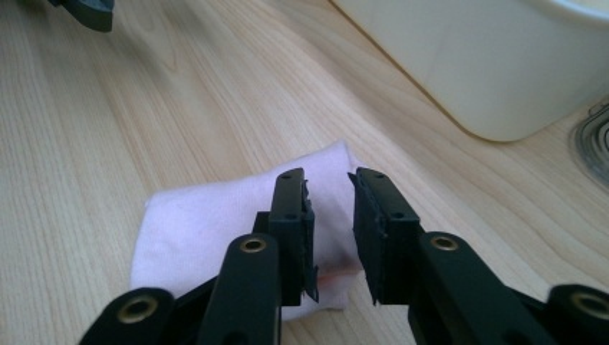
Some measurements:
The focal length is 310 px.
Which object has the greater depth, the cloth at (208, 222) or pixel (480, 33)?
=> pixel (480, 33)
